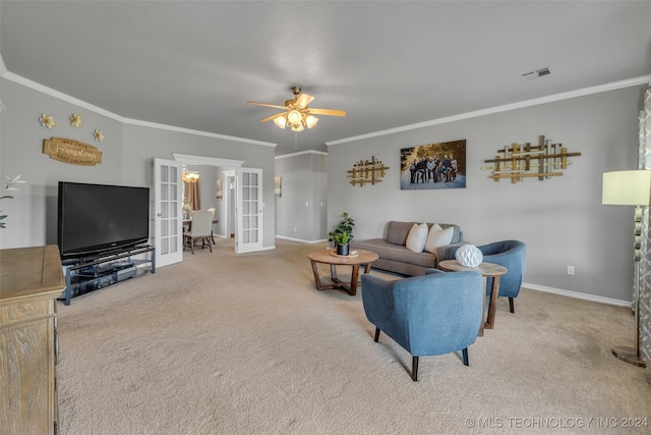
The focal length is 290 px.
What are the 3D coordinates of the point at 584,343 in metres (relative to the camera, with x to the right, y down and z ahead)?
(2.19, 1.07, 2.48)

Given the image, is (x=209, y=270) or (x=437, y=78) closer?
(x=437, y=78)

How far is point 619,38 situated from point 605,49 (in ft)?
0.61

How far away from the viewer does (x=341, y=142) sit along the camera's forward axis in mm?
6543

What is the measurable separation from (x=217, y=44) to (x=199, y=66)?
0.54 metres

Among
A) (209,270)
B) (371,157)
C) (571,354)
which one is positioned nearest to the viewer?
(571,354)

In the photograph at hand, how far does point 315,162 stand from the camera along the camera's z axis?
8.15m

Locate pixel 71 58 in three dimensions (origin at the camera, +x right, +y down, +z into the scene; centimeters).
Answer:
(-248, -155, 287)

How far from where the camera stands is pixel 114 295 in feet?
12.0

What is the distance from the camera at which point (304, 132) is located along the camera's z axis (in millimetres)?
5953

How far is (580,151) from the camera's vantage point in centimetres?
367

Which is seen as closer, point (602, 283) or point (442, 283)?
point (442, 283)

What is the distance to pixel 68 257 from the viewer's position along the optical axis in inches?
140

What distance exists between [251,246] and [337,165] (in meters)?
2.70

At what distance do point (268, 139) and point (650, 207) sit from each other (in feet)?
19.5

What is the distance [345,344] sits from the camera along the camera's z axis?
2.47 metres

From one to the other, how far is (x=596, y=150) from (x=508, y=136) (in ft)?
3.29

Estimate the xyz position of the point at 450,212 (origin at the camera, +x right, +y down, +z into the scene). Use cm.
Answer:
(208, -8, 489)

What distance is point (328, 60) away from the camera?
2.85m

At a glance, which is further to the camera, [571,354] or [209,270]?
[209,270]

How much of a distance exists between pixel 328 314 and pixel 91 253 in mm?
3183

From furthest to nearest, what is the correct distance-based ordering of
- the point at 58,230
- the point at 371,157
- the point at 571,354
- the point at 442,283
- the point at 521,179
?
the point at 371,157, the point at 521,179, the point at 58,230, the point at 571,354, the point at 442,283

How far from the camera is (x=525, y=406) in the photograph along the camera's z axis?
1.73 meters
